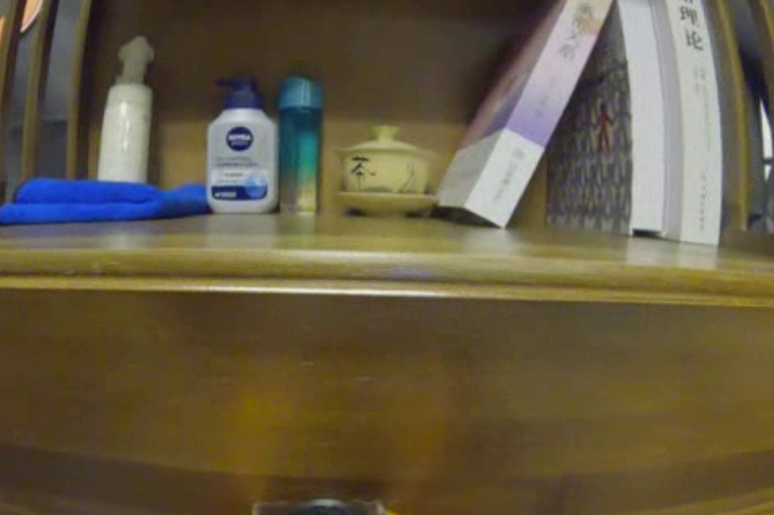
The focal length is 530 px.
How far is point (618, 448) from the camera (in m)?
0.132
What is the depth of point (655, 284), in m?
0.123
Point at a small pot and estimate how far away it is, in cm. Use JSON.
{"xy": [383, 163], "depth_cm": 38.7}
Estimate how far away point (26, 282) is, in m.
0.128
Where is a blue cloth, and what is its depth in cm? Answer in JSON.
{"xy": [93, 199], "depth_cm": 33.9}
